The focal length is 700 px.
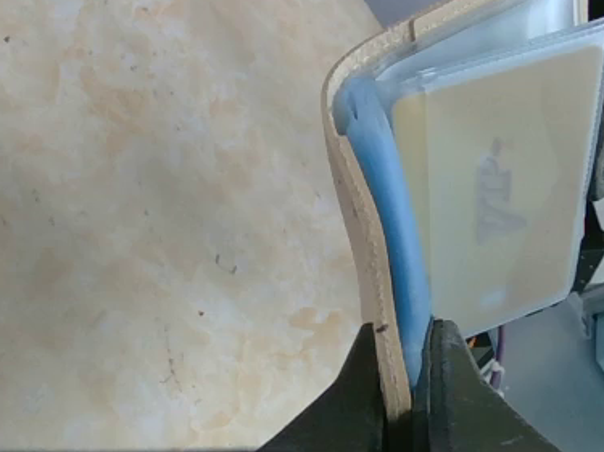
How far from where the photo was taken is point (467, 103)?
144 millimetres

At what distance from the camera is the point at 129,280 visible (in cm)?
36.0

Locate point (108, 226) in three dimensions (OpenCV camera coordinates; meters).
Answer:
(-0.093, 0.000, 0.364)

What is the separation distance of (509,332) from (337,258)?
0.25m

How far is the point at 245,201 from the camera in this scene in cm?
44.9

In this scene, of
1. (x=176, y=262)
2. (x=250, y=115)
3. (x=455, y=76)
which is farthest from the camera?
(x=250, y=115)

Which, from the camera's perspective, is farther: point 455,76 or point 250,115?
point 250,115

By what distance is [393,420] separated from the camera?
106 millimetres

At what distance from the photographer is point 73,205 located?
354 mm

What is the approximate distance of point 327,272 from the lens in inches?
19.08

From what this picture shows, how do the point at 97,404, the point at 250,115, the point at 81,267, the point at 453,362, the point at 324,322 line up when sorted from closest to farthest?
the point at 453,362 → the point at 97,404 → the point at 81,267 → the point at 324,322 → the point at 250,115

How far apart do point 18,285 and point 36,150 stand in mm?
71

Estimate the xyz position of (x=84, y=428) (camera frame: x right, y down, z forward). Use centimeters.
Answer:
(-9.1, 8.7, 31.1)

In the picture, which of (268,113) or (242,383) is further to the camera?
(268,113)

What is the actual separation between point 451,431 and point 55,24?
365 millimetres

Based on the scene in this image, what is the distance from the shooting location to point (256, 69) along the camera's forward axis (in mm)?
519

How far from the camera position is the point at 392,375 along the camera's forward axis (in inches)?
4.40

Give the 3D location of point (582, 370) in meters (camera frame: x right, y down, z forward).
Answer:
(0.328, 0.170, 0.772)

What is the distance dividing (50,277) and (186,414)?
9.1cm

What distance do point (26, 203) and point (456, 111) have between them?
24.7cm

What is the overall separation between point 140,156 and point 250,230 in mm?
81

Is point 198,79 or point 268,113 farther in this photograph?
point 268,113

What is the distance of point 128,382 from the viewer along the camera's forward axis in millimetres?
336
